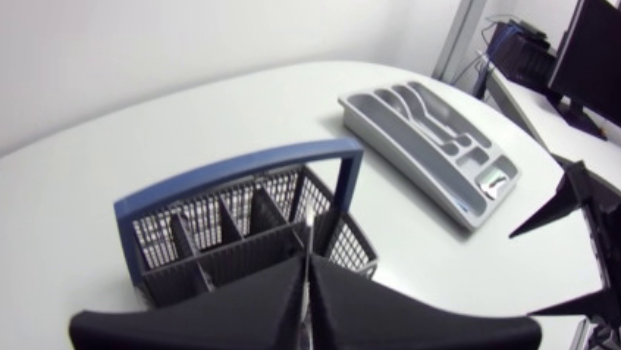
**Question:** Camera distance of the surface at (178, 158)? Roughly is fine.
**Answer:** 525 millimeters

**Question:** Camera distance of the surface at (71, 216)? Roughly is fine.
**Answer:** 396 millimeters

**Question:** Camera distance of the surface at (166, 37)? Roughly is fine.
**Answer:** 580 millimeters

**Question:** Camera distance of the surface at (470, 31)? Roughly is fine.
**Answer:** 871 millimeters

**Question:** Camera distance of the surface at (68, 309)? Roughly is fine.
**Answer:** 304 millimeters

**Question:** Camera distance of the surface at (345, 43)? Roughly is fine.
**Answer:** 944 millimeters

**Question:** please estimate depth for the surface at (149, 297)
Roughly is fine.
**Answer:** 252 millimeters

